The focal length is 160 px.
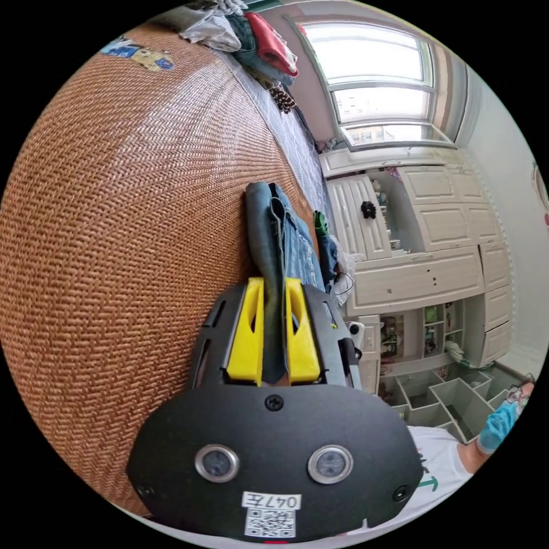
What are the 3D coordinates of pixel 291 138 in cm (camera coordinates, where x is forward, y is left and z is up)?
(85.3, -11.1, 95.4)

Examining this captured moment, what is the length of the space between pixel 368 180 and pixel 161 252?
2.712 meters

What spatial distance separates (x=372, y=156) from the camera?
178.7cm

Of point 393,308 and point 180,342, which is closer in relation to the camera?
point 180,342

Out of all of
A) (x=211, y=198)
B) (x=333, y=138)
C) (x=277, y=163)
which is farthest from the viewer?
(x=333, y=138)

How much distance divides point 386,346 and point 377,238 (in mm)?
1816

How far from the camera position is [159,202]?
0.334ft

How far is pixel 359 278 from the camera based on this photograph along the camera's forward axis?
185.8 centimetres

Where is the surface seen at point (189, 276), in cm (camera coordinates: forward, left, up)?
(12.8, 7.5, 0.1)

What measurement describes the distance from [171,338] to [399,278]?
7.298 feet

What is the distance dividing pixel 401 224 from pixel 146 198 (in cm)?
292.7

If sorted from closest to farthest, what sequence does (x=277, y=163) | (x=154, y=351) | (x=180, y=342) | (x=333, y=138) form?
1. (x=154, y=351)
2. (x=180, y=342)
3. (x=277, y=163)
4. (x=333, y=138)

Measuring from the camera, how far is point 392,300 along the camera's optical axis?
1.654 m

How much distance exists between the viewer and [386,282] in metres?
1.709

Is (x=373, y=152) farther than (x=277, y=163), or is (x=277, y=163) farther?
(x=373, y=152)

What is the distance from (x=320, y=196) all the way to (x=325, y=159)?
39.54 inches

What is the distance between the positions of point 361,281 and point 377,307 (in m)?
0.388

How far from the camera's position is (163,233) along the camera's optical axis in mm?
106

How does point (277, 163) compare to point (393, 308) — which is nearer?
point (277, 163)

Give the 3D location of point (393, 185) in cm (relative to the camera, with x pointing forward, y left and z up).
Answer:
(192.4, -190.3, 150.3)

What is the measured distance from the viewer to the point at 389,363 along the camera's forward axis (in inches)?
79.96

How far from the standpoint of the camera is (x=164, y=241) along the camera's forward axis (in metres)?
0.106

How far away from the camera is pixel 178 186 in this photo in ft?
0.391
